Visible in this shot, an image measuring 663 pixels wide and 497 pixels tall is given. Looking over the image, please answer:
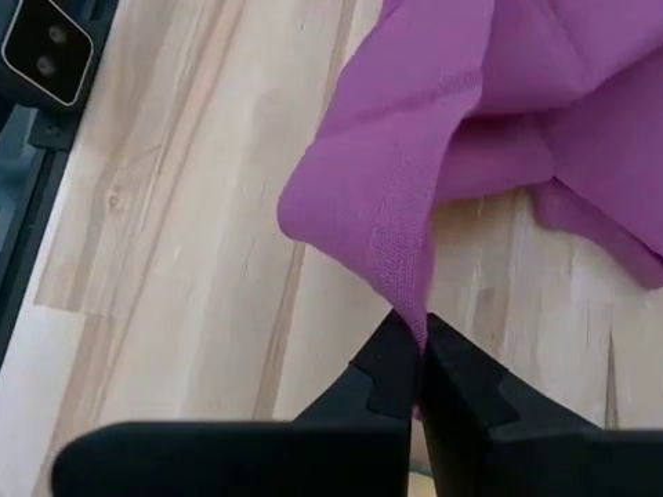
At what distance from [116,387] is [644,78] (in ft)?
0.99

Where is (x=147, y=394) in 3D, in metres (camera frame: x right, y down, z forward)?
(-0.089, 0.071, 0.224)

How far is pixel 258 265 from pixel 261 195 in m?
0.04

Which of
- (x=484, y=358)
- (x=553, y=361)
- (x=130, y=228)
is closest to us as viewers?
(x=484, y=358)

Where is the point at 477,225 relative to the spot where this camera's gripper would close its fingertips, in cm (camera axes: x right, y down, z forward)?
(5.2, -3.1, 11.0)

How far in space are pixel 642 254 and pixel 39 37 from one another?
308 millimetres

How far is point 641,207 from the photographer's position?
0.20 m

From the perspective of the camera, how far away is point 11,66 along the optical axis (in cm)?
21.7

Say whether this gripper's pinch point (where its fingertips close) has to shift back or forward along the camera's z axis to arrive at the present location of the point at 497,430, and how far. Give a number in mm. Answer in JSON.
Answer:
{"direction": "back", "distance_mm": 52}

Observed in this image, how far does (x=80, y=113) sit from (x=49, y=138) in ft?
0.07

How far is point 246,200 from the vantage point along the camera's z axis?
238mm

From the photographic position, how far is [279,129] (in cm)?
24.4

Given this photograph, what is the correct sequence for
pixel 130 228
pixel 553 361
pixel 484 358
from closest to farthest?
pixel 484 358
pixel 553 361
pixel 130 228

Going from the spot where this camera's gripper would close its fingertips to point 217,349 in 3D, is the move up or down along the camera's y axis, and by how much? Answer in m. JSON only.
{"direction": "down", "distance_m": 0.031}

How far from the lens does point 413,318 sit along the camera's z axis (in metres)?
0.09

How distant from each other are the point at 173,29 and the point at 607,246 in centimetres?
26.5

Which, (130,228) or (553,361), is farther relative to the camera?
(130,228)

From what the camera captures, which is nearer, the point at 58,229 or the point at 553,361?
the point at 553,361

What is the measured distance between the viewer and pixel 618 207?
203 millimetres

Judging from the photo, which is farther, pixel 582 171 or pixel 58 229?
pixel 58 229

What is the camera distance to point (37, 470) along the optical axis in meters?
0.22

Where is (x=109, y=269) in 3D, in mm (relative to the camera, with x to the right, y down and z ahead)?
(-113, 11, 240)

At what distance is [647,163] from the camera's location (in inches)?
8.01

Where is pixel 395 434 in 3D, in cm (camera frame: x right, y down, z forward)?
(0.5, 1.5, 3.5)

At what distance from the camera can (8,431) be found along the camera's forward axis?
0.23 metres

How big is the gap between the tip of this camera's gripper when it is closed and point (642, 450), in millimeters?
75

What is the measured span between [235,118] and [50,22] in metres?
0.10
